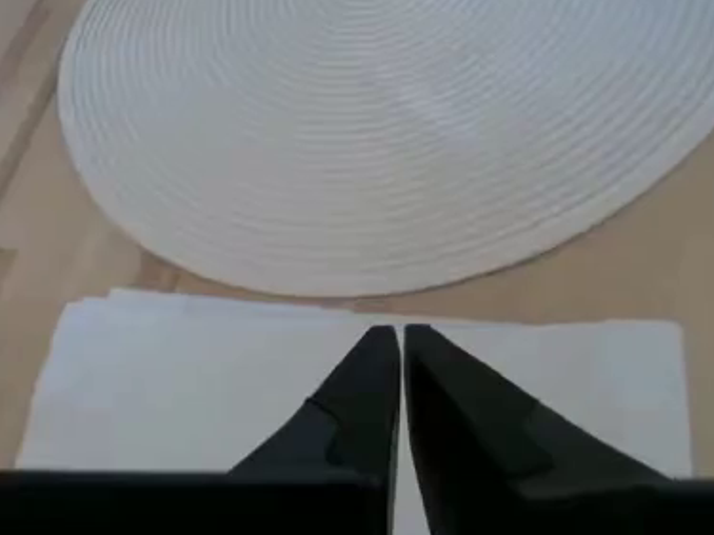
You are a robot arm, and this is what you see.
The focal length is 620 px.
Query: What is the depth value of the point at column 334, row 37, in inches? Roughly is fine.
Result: 13 inches
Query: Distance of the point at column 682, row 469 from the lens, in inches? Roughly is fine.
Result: 8 inches
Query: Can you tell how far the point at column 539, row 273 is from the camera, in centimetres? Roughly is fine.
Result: 24 centimetres
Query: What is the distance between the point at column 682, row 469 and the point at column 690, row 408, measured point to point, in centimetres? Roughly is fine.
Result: 2 centimetres
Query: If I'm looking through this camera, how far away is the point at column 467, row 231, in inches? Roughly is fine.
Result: 10 inches
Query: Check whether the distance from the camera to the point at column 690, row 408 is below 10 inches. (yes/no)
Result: yes
